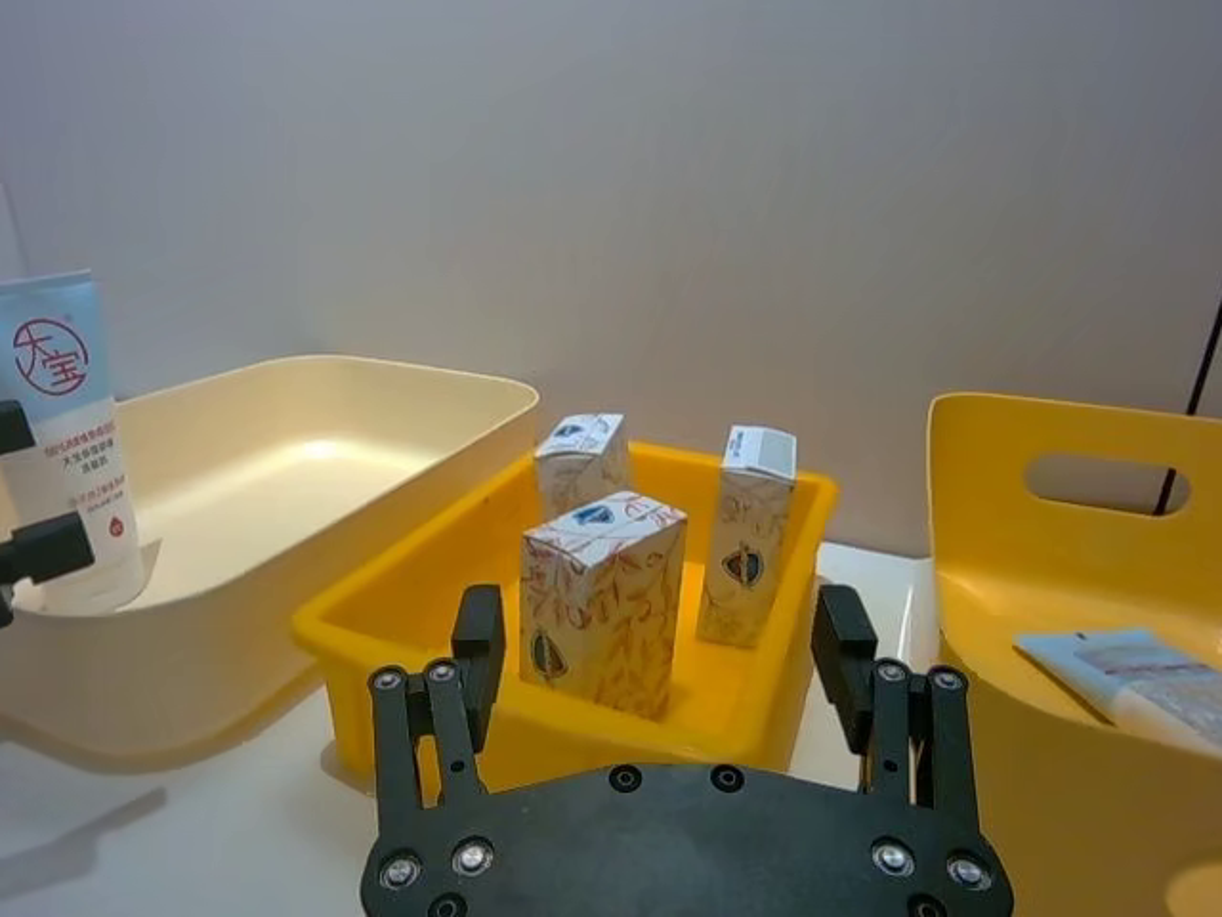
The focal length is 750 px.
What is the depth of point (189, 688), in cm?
29.9
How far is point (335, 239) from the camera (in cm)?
58.6
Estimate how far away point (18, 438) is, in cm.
28.8
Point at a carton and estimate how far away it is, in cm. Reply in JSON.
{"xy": [604, 564], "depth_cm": 27.0}
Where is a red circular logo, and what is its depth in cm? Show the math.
Location: (52, 354)
Endpoints: (50, 319), (50, 394)
Apparent span = 394 - 319 = 75 px
True span ≈ 3.7 cm
Depth = focal length · true span / apparent span = 750 · 3.7 / 75 = 37.0 cm
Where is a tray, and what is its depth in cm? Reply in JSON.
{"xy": [346, 621], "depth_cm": 30.2}
